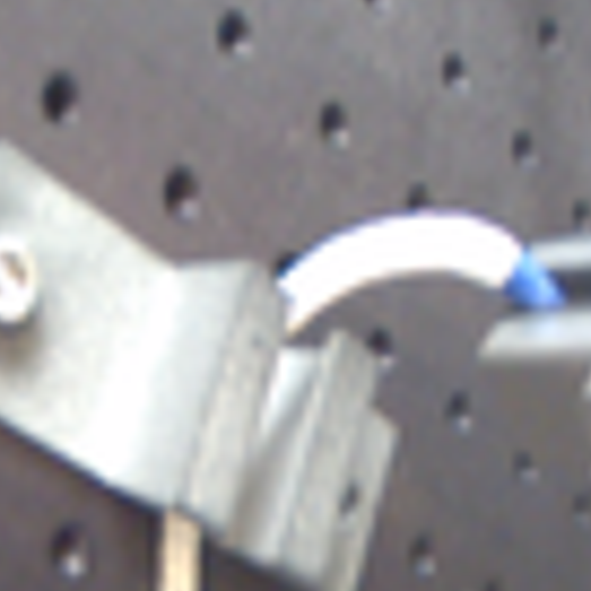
Input: Let me check the distance from the black perforated desk near x=30, y=47 to the spot at x=525, y=160. A rough figure will do.
Output: 12 centimeters
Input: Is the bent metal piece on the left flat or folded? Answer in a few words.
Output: It is folded
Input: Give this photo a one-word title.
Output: Hardware
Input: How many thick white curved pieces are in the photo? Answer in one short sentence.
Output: There is one thick white curved piece.
Input: How far is the spot at x=499, y=65 from where the picture was taken? A rough figure will do.
Output: 20 centimeters
Input: In this picture, how far from the camera is the spot at x=551, y=91? A rough figure will do.
Output: 21 centimeters
